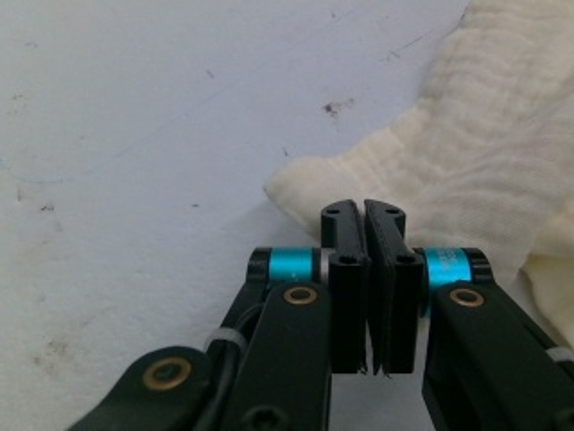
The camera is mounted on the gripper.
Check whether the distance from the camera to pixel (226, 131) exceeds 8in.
No.
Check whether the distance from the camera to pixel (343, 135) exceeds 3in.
Yes.
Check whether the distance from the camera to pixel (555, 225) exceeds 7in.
No.
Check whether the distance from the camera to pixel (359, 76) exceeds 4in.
Yes.
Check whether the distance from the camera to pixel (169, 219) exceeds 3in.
Yes.
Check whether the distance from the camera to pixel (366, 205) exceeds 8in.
No.
